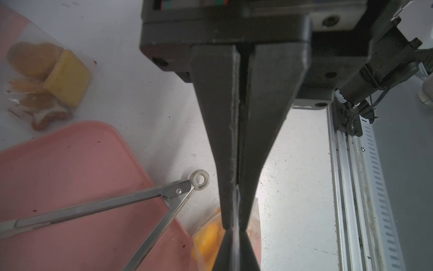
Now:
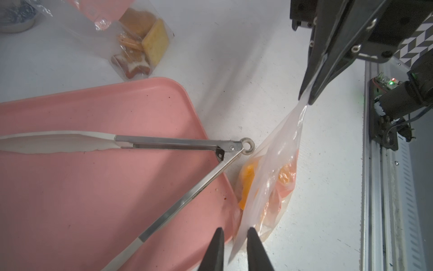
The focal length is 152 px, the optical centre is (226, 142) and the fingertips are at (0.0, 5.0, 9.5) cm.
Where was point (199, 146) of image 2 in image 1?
[138, 200]
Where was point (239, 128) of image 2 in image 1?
[193, 156]
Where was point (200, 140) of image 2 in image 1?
[139, 191]
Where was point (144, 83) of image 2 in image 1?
[61, 133]
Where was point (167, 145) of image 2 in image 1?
[96, 210]
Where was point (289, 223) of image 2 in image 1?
[262, 249]
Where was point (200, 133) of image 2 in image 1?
[143, 178]
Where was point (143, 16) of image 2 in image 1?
[42, 51]
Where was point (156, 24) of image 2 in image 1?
[62, 58]
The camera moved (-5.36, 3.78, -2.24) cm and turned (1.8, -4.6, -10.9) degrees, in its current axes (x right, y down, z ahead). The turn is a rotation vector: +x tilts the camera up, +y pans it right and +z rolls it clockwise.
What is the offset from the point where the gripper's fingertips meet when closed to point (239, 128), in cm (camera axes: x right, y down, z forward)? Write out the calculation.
In image 1: (193, 156)
Lens distortion: small
Without the rotation = (193, 156) rotated by (-1.8, 4.6, 10.9) degrees = (203, 155)
Shift in x = 203 − 239 = -36 px
Pixels from centre = 203 − 226 = -23 px
Depth = (focal length × move right − pixels from centre × move ahead) ÷ shift = (152 × (-5.36) − (-23) × (-2.24)) ÷ (-36) = (-814.72 − 51.52) ÷ (-36) = -866.24 ÷ (-36) = 24.1 cm
Right of the camera = (x − centre x) × depth ÷ focal length = (239 − 226) × 24.1 ÷ 152 = 2.1 cm
Down from the camera = (y − centre y) × depth ÷ focal length = (128 − 142) × 24.1 ÷ 152 = -2.2 cm
From the fingertips = (right, down, depth) − fingertips = (2.1, -2.2, 24.1) − (0.0, 5.0, 9.5) = (2.1, -7.2, 14.6) cm
Would closing now pinch that exact spot? no
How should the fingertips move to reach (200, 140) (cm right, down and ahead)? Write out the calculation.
In image 1: (139, 191)
Lens distortion: small
Without the rotation = (139, 191) rotated by (-1.8, 4.6, 10.9) degrees = (146, 178)
Shift in x = 146 − 200 = -54 px
Pixels from centre = 146 − 226 = -80 px
Depth = (focal length × move right − pixels from centre × move ahead) ÷ shift = (152 × (-5.36) − (-80) × (-2.24)) ÷ (-54) = (-814.72 − 179.2) ÷ (-54) = -993.92 ÷ (-54) = 18.4 cm
Right of the camera = (x − centre x) × depth ÷ focal length = (200 − 226) × 18.4 ÷ 152 = -3.1 cm
Down from the camera = (y − centre y) × depth ÷ focal length = (140 − 142) × 18.4 ÷ 152 = -0.2 cm
From the fingertips = (right, down, depth) − fingertips = (-3.1, -0.2, 18.4) − (0.0, 5.0, 9.5) = (-3.1, -5.2, 8.9) cm
Would closing now pinch that exact spot? no
